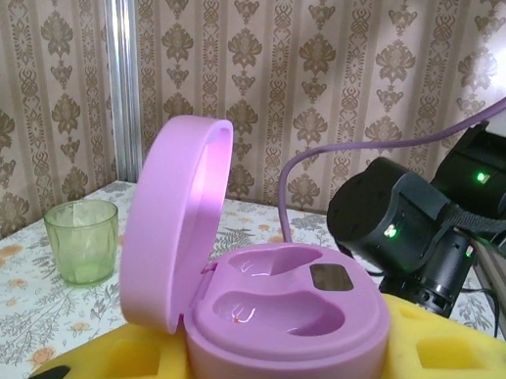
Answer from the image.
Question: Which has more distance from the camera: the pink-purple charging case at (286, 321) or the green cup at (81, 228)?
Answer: the green cup

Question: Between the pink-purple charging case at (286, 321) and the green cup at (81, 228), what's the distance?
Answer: approximately 433 mm

